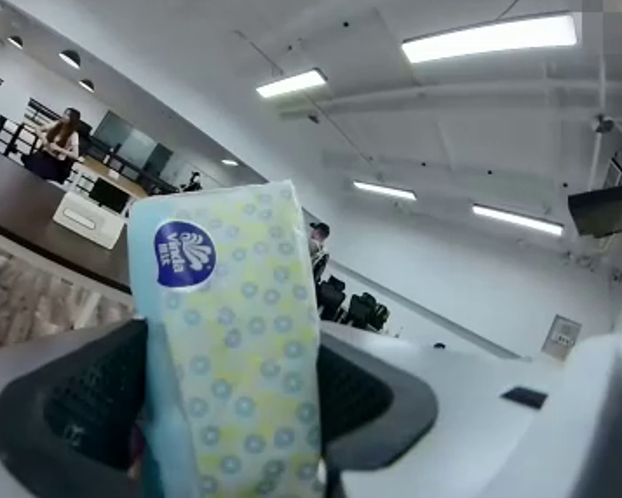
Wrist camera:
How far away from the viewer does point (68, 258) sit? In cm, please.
51.3 cm
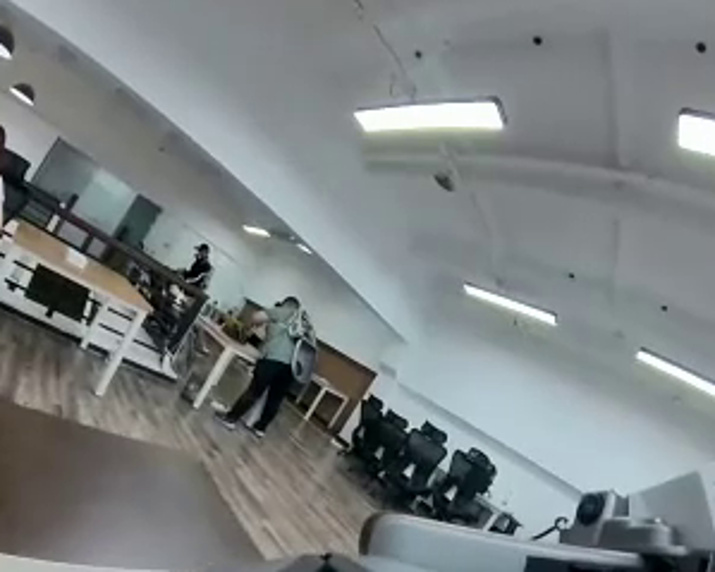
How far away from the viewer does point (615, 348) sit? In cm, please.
426.1 cm
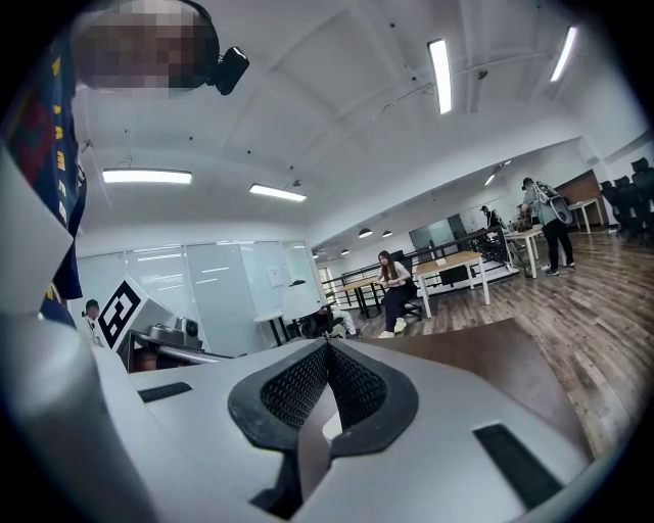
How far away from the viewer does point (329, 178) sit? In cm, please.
379.8 cm
